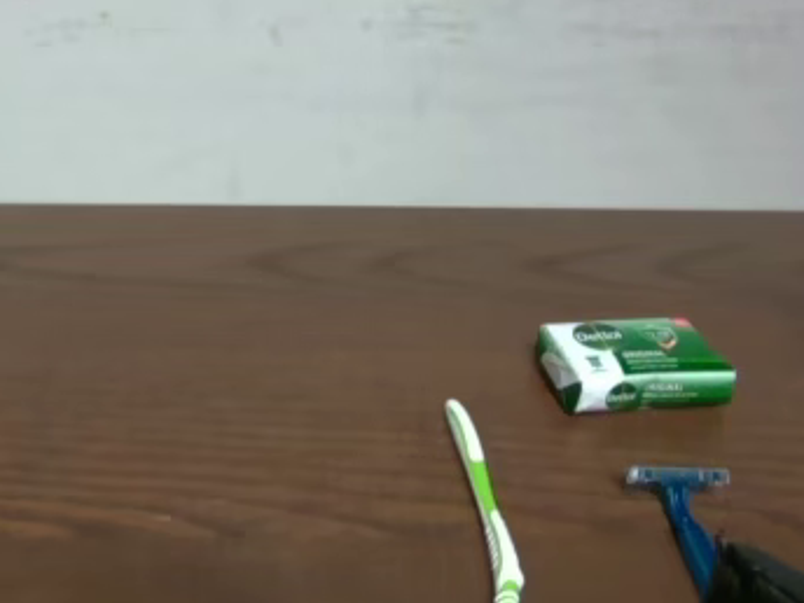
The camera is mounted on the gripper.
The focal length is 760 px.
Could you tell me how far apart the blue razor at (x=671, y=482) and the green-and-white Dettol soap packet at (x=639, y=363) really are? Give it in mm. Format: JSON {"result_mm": 69}
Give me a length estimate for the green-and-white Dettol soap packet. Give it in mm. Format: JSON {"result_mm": 93}
